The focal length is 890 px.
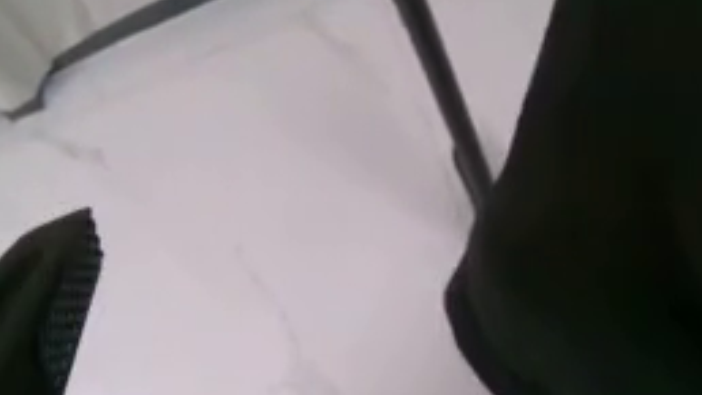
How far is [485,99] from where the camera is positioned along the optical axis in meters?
1.30

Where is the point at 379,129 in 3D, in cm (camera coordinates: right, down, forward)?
(4.5, -9.8, 132.0)

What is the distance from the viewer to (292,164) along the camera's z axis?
133.5 centimetres

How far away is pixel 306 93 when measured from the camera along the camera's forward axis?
1.40 metres

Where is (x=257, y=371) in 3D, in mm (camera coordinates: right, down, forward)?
(-123, 233, 1171)

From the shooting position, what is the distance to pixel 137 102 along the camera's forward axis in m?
1.50

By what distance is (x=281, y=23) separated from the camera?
1496 mm

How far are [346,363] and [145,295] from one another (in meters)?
0.34

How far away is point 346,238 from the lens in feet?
4.07

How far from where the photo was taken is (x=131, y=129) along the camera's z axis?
57.96 inches

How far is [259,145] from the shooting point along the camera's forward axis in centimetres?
137.2

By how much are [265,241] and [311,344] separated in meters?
0.19

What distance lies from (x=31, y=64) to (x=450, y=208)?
31.70 inches

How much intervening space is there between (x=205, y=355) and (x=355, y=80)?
48.0 cm

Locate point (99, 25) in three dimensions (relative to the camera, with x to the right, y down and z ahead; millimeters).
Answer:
(-438, -298, 1582)

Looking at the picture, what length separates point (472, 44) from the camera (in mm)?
1354
